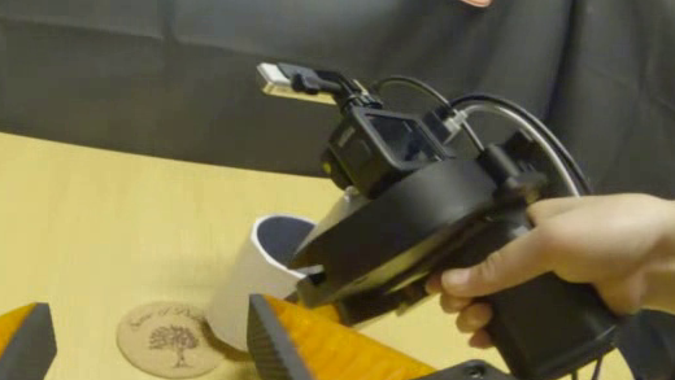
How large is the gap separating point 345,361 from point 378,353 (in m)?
0.011

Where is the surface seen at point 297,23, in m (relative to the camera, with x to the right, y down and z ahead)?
(-0.057, -0.348, 0.726)

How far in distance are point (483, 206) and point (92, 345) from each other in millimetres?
326

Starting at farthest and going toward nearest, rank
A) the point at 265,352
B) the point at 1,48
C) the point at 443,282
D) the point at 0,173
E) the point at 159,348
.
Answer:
the point at 1,48 → the point at 0,173 → the point at 159,348 → the point at 443,282 → the point at 265,352

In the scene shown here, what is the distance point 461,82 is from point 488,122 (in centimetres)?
15.0

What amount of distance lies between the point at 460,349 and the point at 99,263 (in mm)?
453

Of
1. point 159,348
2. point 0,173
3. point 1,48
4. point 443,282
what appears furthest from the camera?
point 1,48

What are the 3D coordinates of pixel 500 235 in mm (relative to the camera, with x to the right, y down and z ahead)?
(97, 32, 226)

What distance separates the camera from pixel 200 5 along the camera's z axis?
64.9 centimetres

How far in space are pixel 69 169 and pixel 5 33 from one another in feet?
1.130

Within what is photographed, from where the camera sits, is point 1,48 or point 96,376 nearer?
point 96,376

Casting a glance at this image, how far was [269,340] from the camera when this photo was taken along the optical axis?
13.0 cm

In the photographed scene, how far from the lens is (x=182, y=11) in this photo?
2.104ft

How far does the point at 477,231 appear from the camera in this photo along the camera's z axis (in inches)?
8.85

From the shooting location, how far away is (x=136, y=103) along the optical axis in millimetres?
694

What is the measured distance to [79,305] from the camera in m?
0.329

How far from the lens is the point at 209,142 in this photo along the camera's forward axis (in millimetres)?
783

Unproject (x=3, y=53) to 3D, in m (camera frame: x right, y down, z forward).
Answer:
(-0.591, -0.278, 0.531)

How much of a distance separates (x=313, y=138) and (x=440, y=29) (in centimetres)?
39.0

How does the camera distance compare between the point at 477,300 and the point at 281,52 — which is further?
the point at 281,52

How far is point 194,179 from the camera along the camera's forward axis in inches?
25.48

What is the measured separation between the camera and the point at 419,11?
2.624 feet

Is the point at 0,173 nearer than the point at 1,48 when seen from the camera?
Yes
